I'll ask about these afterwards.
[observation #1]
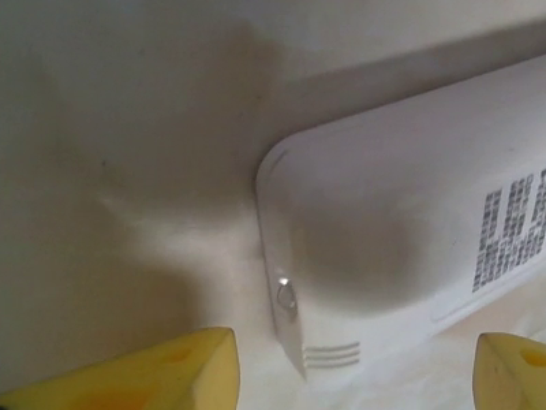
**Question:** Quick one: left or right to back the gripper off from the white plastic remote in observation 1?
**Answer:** left

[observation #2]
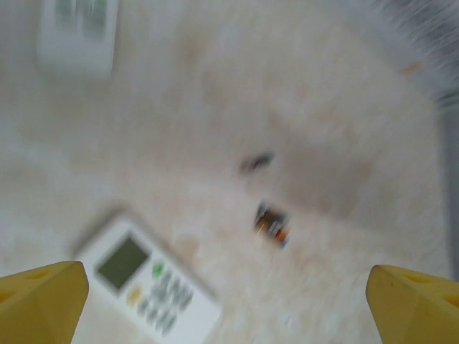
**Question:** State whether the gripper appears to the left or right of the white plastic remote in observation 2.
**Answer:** right

